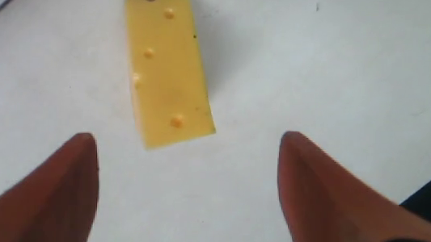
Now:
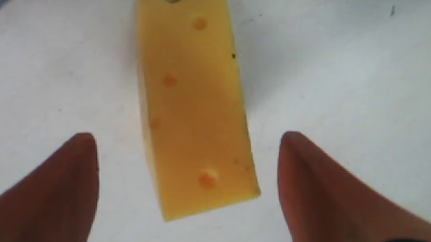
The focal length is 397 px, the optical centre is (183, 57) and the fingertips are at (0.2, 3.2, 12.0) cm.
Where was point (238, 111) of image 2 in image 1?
[199, 74]
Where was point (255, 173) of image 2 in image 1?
[211, 117]
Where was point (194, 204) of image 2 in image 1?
[167, 139]
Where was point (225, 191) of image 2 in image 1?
[189, 129]
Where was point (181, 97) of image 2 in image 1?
[157, 65]
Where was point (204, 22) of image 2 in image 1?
[173, 13]
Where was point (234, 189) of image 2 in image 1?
[196, 128]
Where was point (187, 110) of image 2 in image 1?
[161, 74]
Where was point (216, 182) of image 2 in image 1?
[183, 123]
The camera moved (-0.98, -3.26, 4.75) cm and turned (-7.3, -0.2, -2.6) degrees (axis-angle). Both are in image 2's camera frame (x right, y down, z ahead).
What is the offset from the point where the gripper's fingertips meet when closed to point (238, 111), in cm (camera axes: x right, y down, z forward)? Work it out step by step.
Same point in image 1: (199, 74)
Lens distortion: small
Corrected for the turn = (199, 74) rotated by (7.3, 0.2, 2.6) degrees = (201, 24)
Parallax in y = 24 - 111 = -87 px
Pixels from centre = 24 - 57 = -33 px
Depth = (focal length * move down - pixels from centre * move ahead) / parallax = (397 * (-3.26) - (-33) * 4.75) / (-87) = (-1294.22 - (-156.75)) / (-87) = -1137.47 / (-87) = 13.1 cm
Right of the camera = (x - centre x) * depth / focal length = (238 - 183) * 13.1 / 397 = 1.8 cm
Down from the camera = (y - centre y) * depth / focal length = (111 - 57) * 13.1 / 397 = 1.8 cm
From the fingertips = (right, down, depth) - fingertips = (1.8, 1.8, 13.1) - (0.2, 3.2, 12.0) = (1.6, -1.4, 1.1) cm
Would the fingertips close on that exact spot? maybe
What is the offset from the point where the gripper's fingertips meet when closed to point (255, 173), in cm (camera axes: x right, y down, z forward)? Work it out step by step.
Same point in image 1: (211, 117)
Lens distortion: small
Corrected for the turn = (211, 117) rotated by (7.3, 0.2, 2.6) degrees = (210, 67)
Parallax in y = 67 - 173 = -106 px
Pixels from centre = 67 - 57 = 10 px
Depth = (focal length * move down - pixels from centre * move ahead) / parallax = (397 * (-3.26) - 10 * 4.75) / (-106) = (-1294.22 - 47.5) / (-106) = -1341.72 / (-106) = 12.7 cm
Right of the camera = (x - centre x) * depth / focal length = (255 - 183) * 12.7 / 397 = 2.3 cm
Down from the camera = (y - centre y) * depth / focal length = (173 - 57) * 12.7 / 397 = 3.7 cm
From the fingertips = (right, down, depth) - fingertips = (2.3, 3.7, 12.7) - (0.2, 3.2, 12.0) = (2.1, 0.5, 0.7) cm
Would the fingertips close on that exact spot? maybe
